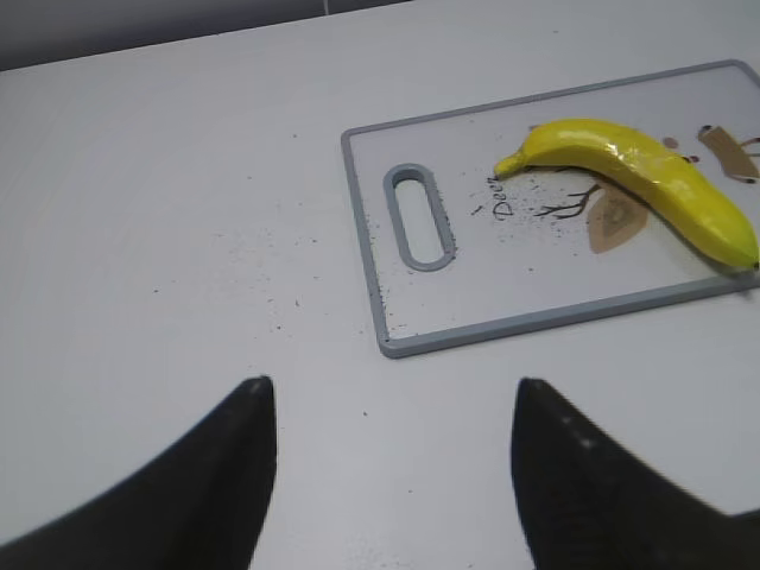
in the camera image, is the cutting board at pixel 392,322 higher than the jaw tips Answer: yes
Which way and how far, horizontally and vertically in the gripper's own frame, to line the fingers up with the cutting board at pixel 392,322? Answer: 0.2 centimeters right and 9.6 centimeters down
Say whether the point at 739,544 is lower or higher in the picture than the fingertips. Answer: lower
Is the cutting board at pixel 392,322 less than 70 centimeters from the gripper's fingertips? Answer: yes
